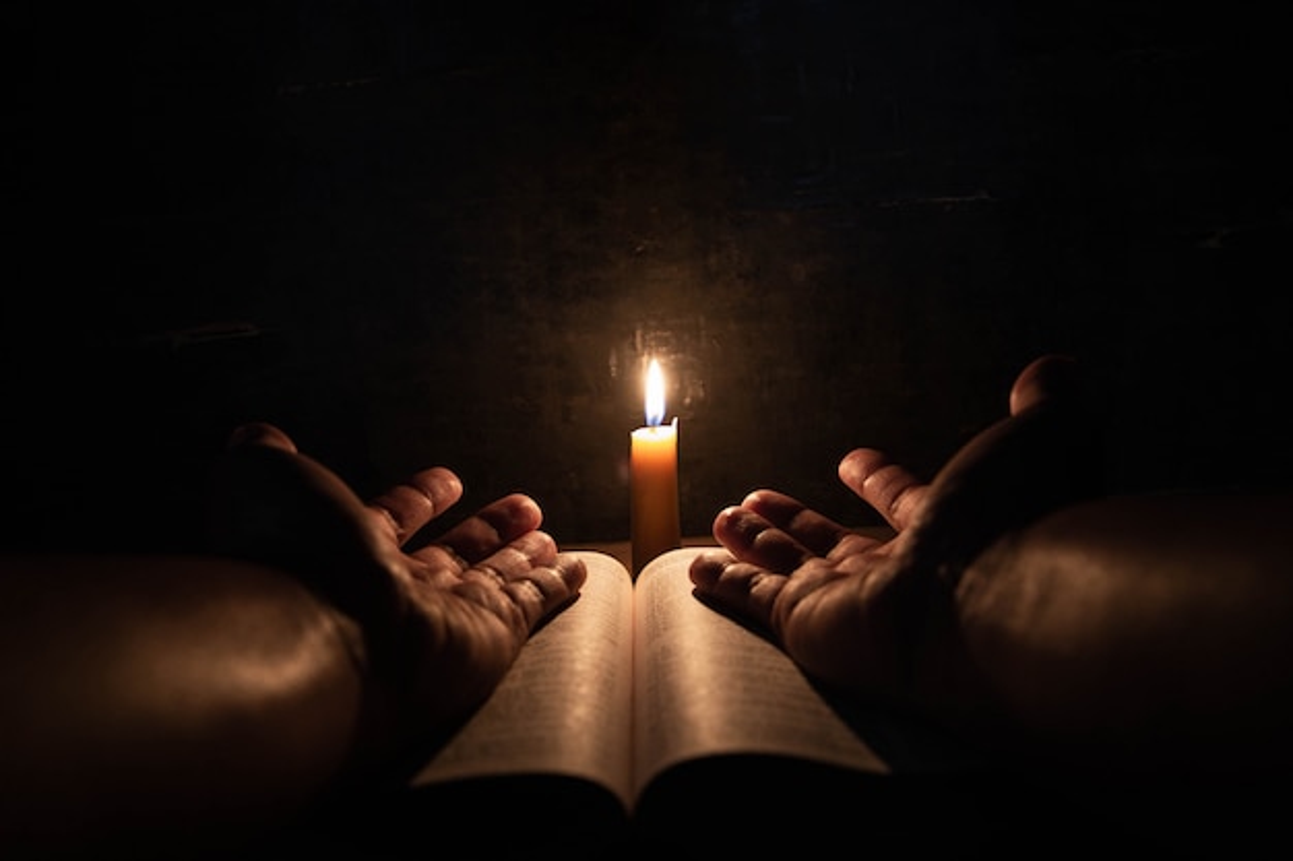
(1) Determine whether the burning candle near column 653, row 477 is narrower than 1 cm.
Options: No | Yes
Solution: No
